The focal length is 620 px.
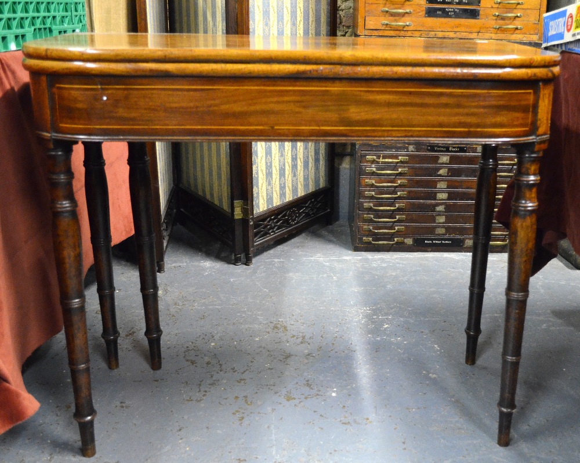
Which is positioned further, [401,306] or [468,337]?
[401,306]

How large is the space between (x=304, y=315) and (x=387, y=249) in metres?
0.94

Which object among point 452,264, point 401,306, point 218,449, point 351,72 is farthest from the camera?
point 452,264

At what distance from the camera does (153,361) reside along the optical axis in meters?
2.01

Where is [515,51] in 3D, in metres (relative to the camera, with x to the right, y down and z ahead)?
(0.52, -0.41, 1.44)

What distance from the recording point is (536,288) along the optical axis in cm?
273

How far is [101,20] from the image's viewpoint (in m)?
2.56

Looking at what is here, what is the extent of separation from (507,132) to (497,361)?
99 cm

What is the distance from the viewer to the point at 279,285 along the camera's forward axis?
2.72 meters

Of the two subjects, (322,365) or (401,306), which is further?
(401,306)

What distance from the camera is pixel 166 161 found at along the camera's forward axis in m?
3.34

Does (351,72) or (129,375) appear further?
(129,375)

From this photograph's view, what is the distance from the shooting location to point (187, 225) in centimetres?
357

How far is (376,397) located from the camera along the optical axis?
186 cm

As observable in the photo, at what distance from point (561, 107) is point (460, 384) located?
2.87 feet

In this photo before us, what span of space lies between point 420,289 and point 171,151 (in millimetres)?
1668

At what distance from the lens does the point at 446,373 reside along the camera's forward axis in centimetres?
200

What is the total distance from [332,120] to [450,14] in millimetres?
1934

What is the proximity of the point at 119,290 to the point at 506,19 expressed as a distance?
2.21 metres

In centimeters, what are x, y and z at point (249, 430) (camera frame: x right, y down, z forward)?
(-11, 54, 170)

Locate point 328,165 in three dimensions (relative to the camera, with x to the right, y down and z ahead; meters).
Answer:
(0.22, -0.38, 3.59)

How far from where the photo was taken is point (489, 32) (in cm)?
301

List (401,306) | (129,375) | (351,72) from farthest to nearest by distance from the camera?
(401,306), (129,375), (351,72)
